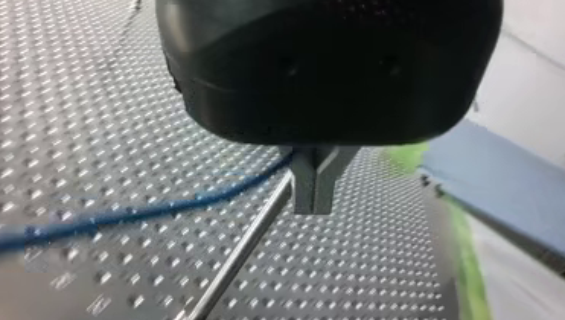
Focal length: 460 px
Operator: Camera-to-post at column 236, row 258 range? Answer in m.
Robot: 0.214
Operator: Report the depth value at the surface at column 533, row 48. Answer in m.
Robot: 1.317
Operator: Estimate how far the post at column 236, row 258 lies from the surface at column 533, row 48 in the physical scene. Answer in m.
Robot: 1.368
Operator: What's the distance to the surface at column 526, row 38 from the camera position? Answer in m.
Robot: 1.313
